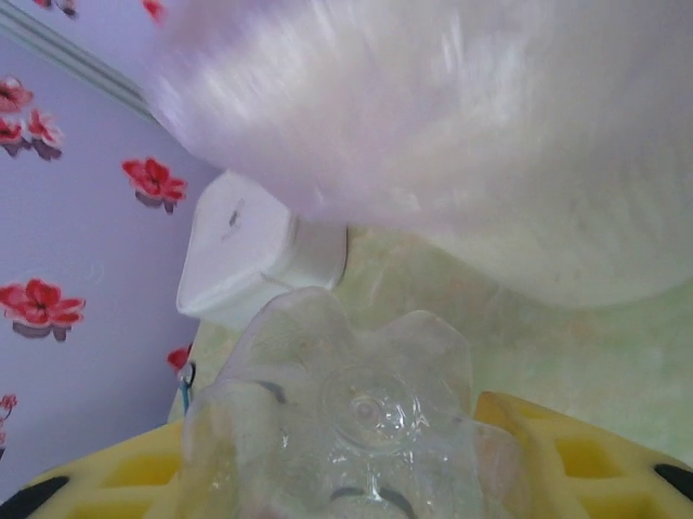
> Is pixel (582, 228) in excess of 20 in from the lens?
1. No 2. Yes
1
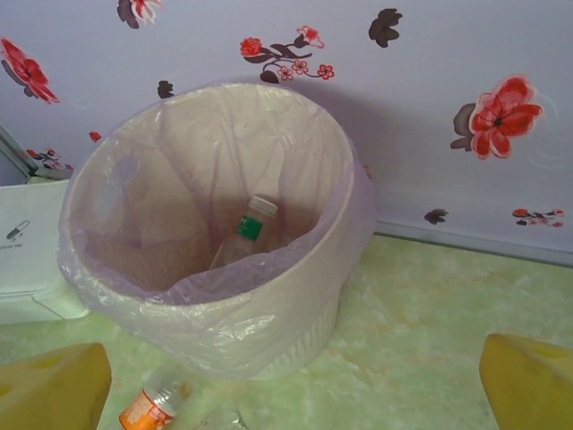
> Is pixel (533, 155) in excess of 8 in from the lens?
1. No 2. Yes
2
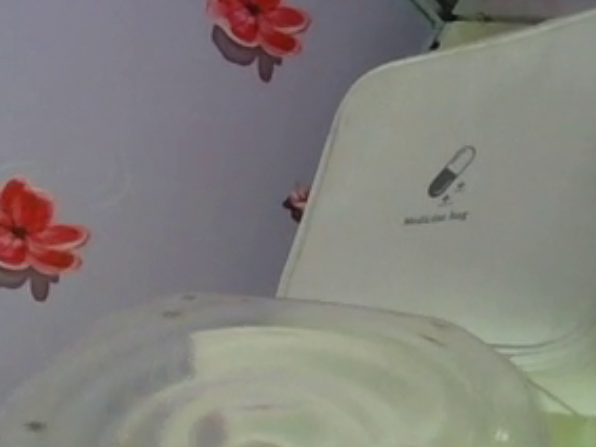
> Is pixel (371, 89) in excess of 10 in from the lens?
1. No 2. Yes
2
